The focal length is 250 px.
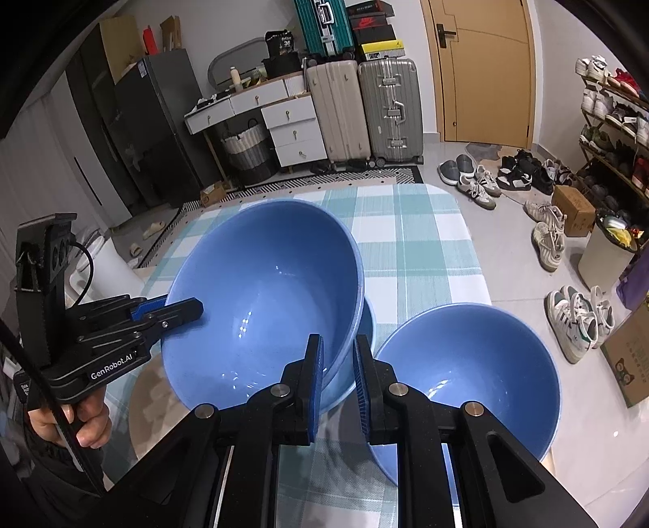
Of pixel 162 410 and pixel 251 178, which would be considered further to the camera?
pixel 251 178

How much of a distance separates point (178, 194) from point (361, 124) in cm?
181.5

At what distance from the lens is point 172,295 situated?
19.4cm

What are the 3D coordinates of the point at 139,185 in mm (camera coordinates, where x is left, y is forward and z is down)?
(2193, 1976, -1055)

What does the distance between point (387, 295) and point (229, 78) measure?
2322 mm

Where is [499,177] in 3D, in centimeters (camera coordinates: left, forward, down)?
(-108.1, 127.9, -68.1)

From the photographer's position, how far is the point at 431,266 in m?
0.373

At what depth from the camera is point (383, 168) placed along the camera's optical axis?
161.3cm

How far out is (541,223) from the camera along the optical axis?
0.925 m

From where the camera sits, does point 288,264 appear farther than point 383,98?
No

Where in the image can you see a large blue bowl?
(264, 301)

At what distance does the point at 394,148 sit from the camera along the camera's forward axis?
1.517 metres

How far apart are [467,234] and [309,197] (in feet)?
1.223

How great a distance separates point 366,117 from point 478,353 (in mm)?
1675

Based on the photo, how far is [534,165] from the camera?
1196 millimetres

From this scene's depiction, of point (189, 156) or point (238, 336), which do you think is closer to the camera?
point (238, 336)

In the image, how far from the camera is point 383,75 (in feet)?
3.666

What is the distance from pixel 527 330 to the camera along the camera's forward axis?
0.183 meters
